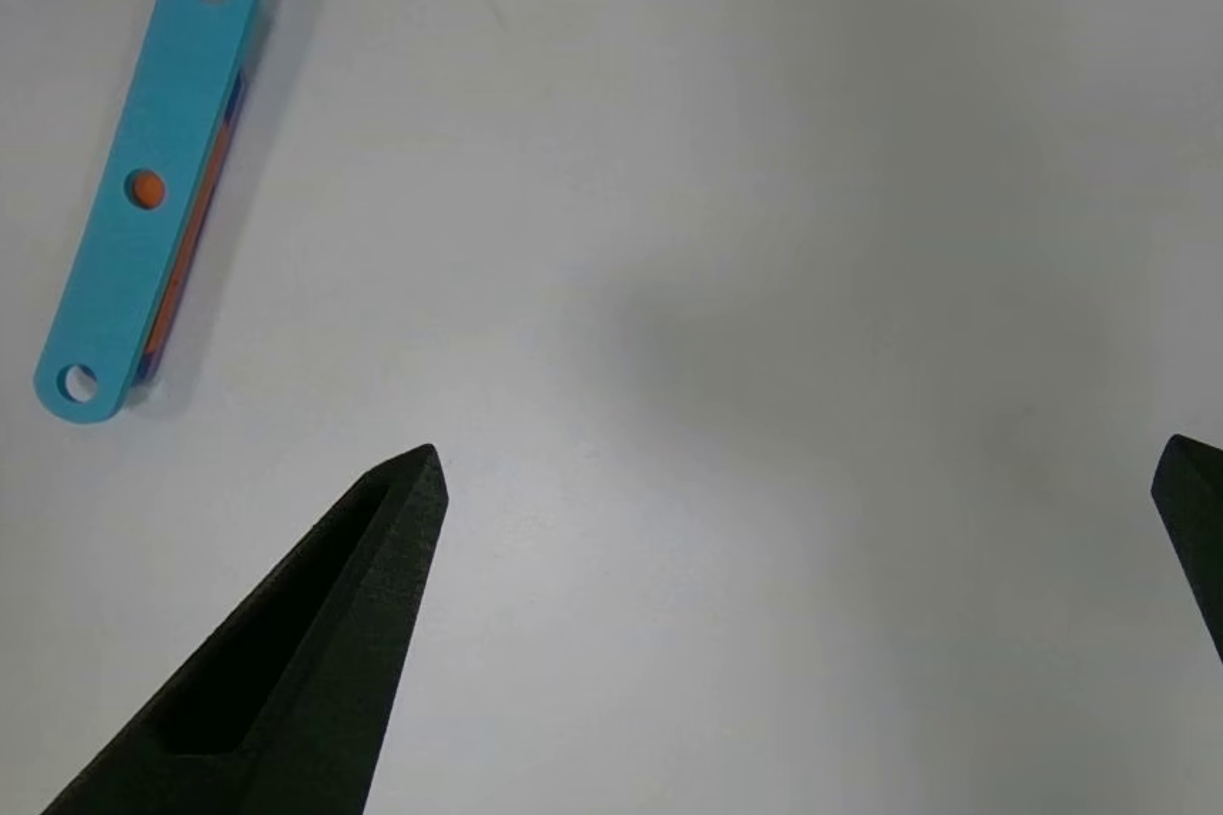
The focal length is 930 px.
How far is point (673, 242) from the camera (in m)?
0.24
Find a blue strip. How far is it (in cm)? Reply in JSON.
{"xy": [194, 47], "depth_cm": 21.5}
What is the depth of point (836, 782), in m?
0.27
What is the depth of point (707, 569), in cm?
25.7
